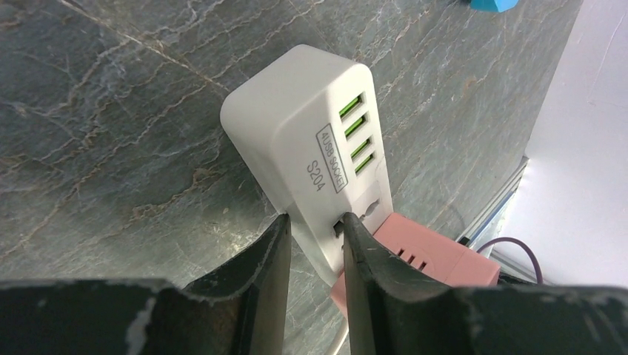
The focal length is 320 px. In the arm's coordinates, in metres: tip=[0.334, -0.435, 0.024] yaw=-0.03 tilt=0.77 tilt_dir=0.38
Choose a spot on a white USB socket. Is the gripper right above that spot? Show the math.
White USB socket: at (296, 126)
Where the gripper would land: (314, 218)
Error right in the picture ≈ -0.018 m
Error up in the picture ≈ 0.056 m
Picture right, in the arm's axes = (cos(yaw), sin(yaw)) = (cos(-0.03), sin(-0.03)) = (1.000, -0.030)
Picture up, in the arm's axes = (-sin(yaw), cos(yaw)) = (0.030, 1.000)
Move = error right * picture right + error up * picture up = -0.018 * (1.000, -0.030) + 0.056 * (0.030, 1.000) = (-0.016, 0.057) m
New position = tip + move = (0.334, -0.435) + (-0.016, 0.057) = (0.318, -0.378) m
Length of the move = sqrt((-0.016)^2 + 0.057^2) = 0.059 m
Lined up (within 0.02 m)? 0.059 >= 0.02, so no
